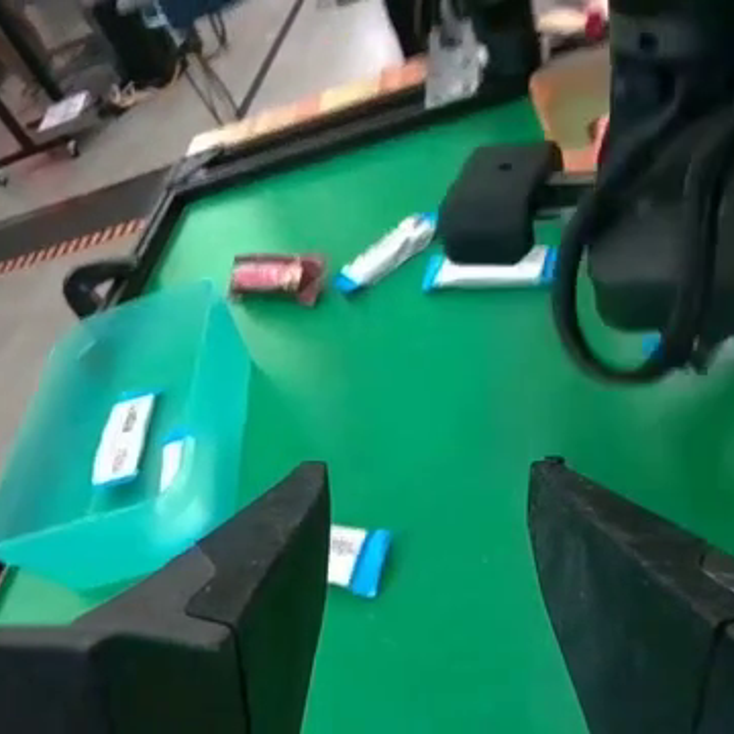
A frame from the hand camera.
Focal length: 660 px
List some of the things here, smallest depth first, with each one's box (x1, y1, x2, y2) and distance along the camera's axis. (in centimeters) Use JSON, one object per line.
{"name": "blue and white packet", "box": [328, 524, 391, 599], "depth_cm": 32.1}
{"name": "blue and white packet", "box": [92, 394, 157, 489], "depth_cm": 43.5}
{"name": "red snack packet", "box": [228, 253, 324, 306], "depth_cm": 48.7}
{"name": "blue and white packet", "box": [334, 214, 436, 296], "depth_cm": 49.1}

